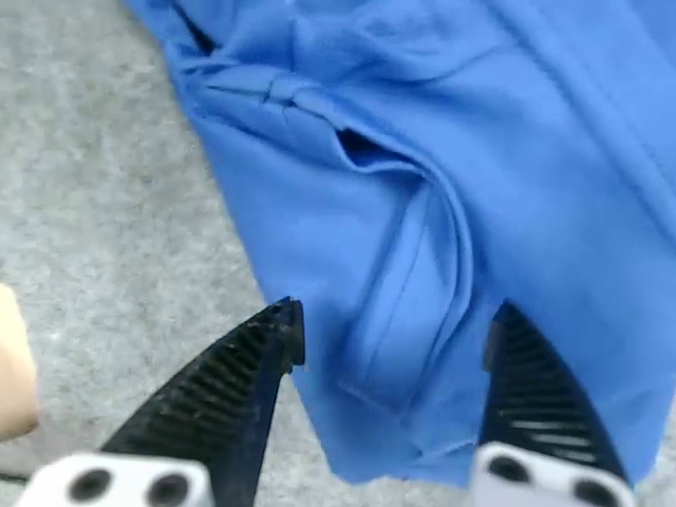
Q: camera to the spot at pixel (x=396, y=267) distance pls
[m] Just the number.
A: 0.137
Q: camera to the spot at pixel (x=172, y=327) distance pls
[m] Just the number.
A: 0.177
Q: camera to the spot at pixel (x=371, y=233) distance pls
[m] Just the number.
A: 0.137
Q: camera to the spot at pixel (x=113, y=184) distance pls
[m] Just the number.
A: 0.149
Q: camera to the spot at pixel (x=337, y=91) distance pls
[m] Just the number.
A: 0.122
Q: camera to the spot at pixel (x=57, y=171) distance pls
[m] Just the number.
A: 0.149
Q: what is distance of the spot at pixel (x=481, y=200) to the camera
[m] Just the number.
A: 0.126
